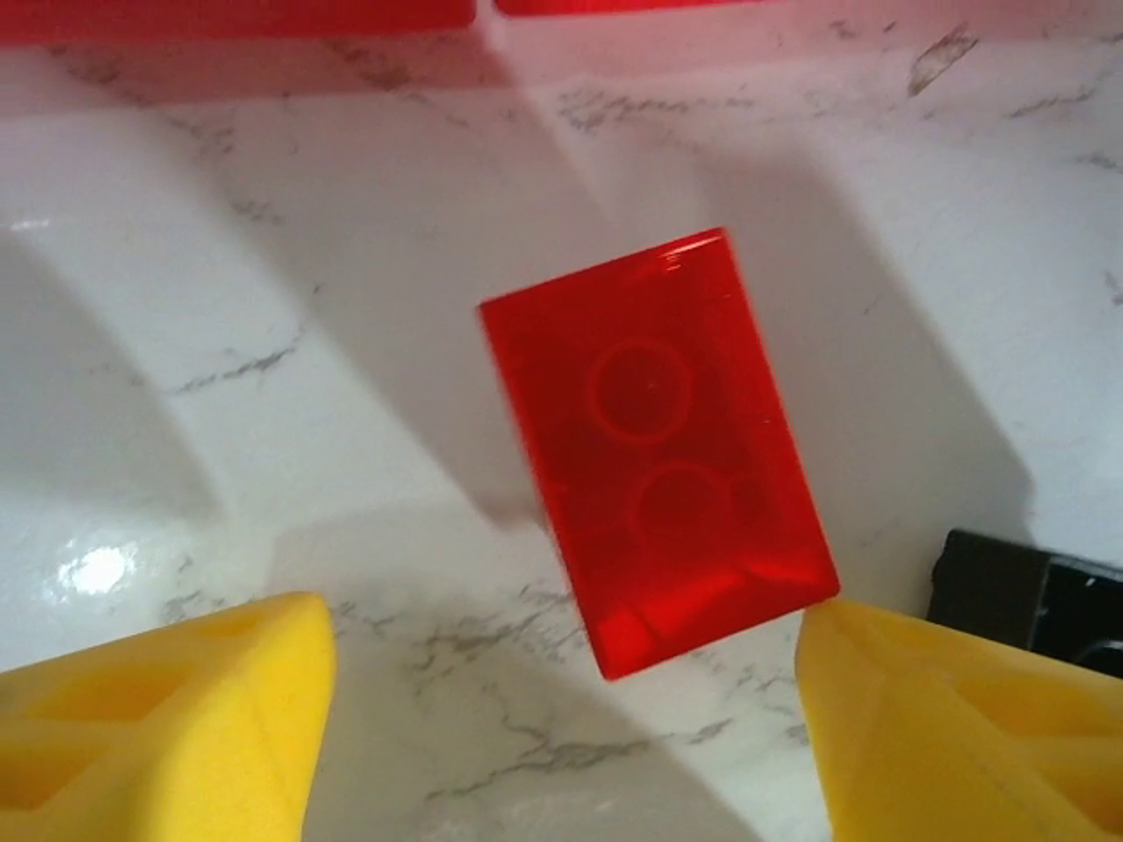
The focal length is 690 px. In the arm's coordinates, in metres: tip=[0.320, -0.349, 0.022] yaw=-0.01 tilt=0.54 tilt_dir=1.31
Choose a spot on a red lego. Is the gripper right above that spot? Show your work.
Red lego: at (653, 449)
Where the gripper would land: (566, 632)
Offset right in the picture: about 0.009 m
Offset up in the picture: about 0.026 m
Picture right, in the arm's axes = (cos(yaw), sin(yaw)) = (cos(-0.01), sin(-0.01)) = (1.000, -0.010)
Picture up, in the arm's axes = (-sin(yaw), cos(yaw)) = (0.010, 1.000)
Move = offset right * picture right + offset up * picture up = 0.009 * (1.000, -0.010) + 0.026 * (0.010, 1.000) = (0.009, 0.026) m
Goal = tip + move = (0.320, -0.349) + (0.009, 0.026) = (0.329, -0.323) m
Distance to move = sqrt(0.009^2 + 0.026^2) = 0.028 m
Lined up (within 0.02 m)? 0.028 >= 0.02, so no
